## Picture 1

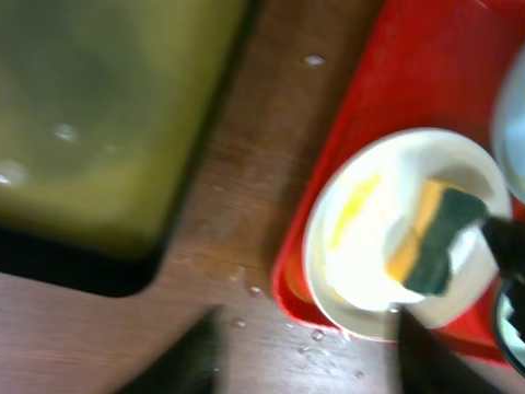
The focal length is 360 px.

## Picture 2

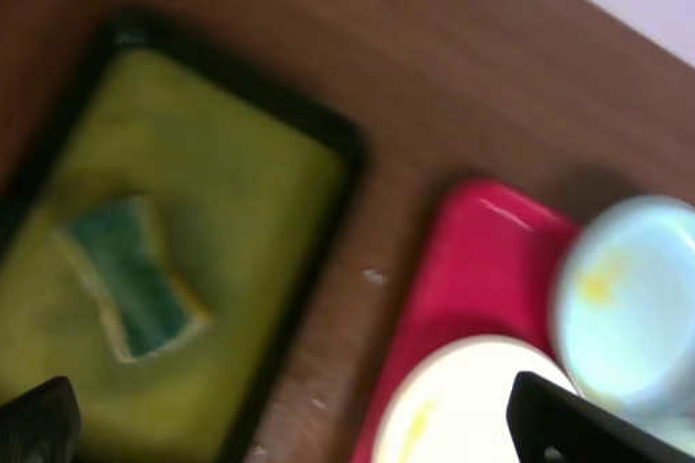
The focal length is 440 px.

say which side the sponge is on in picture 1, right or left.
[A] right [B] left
A
